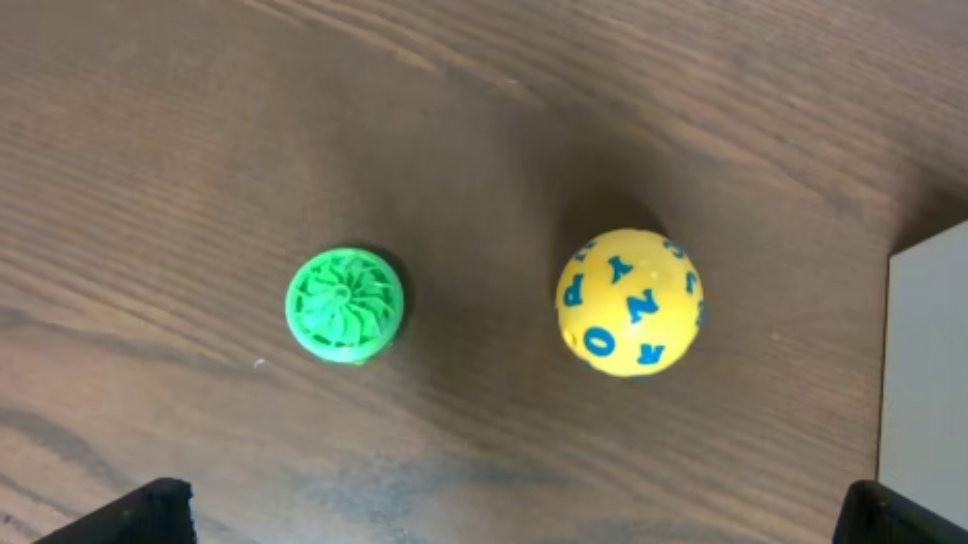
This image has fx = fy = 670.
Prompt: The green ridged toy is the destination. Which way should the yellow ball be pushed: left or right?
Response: Left.

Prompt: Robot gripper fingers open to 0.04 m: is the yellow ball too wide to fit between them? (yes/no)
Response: Yes.

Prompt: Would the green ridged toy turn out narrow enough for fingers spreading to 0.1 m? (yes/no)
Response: Yes.

